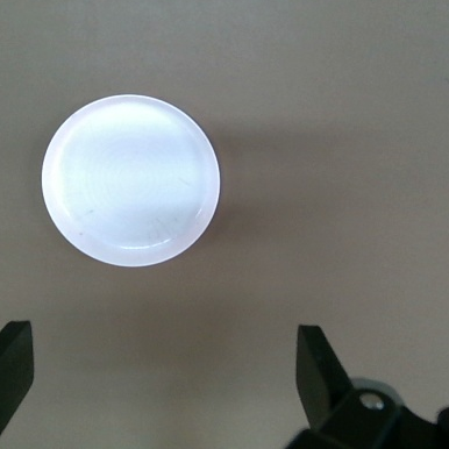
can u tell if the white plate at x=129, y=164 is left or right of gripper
left
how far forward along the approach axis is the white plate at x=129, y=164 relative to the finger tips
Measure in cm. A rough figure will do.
33 cm
